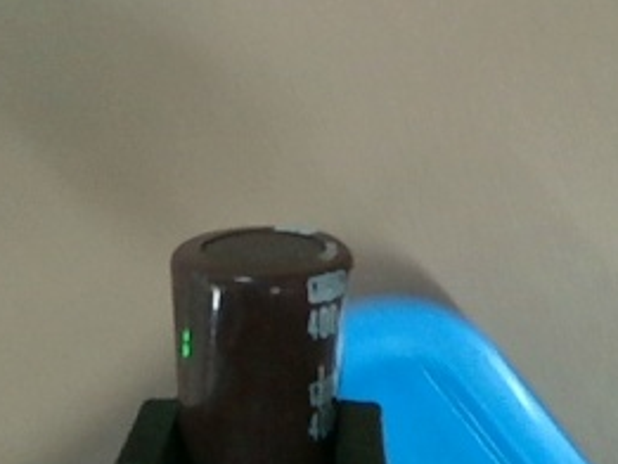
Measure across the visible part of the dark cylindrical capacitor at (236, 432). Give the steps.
Physical size ≈ 2.4 cm
Opposite edges: (181, 432), (332, 432)
Size in pixels = 332 - 181 = 151 px
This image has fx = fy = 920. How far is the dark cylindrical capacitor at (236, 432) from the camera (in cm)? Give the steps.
Distance = focal length · physical size / size in pixels = 920 · 2.4 / 151 = 14.6 cm
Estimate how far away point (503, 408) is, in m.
0.258
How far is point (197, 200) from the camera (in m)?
0.290
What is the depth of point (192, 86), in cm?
28.8
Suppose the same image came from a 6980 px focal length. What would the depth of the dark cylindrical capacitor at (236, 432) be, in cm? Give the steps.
Distance = focal length · physical size / size in pixels = 6980 · 2.4 / 151 = 110.9 cm
